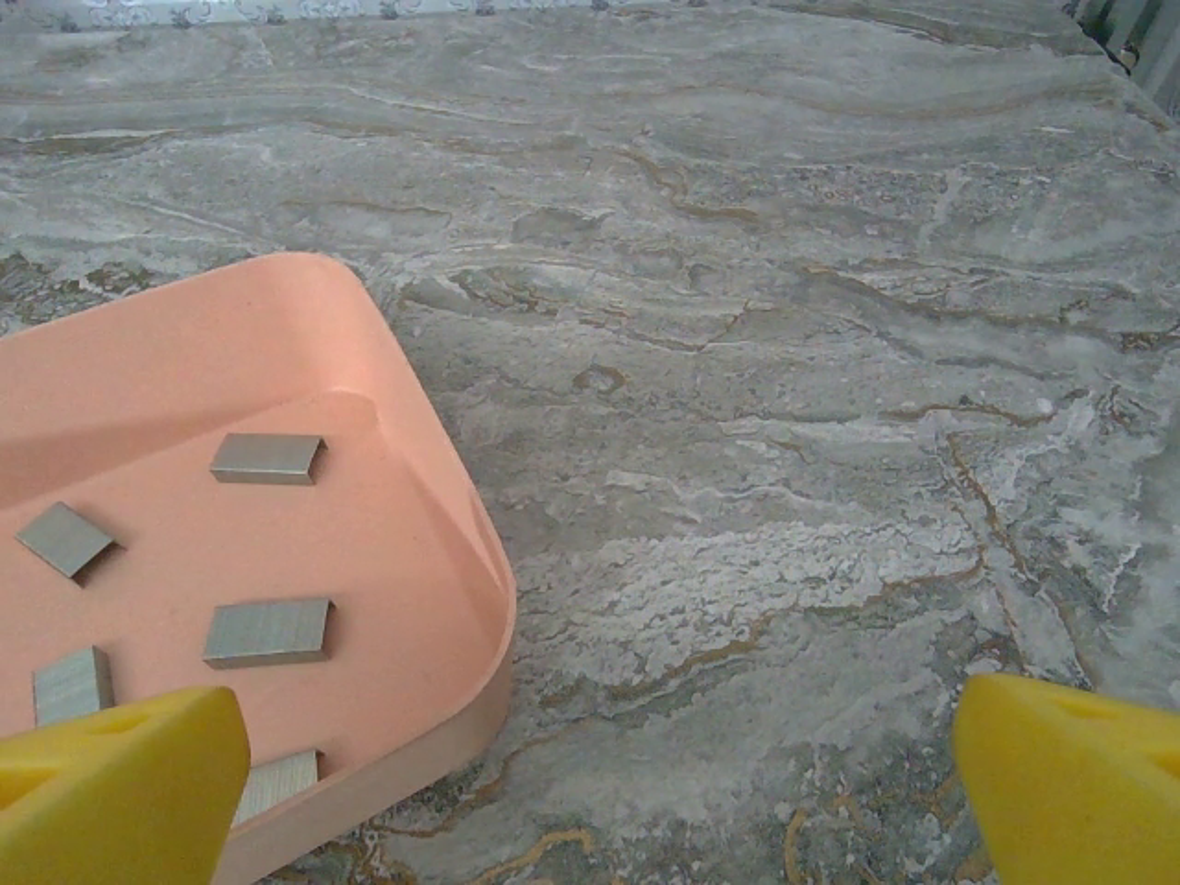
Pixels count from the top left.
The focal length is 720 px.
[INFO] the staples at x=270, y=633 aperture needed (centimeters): 1.4
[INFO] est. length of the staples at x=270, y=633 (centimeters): 2.7
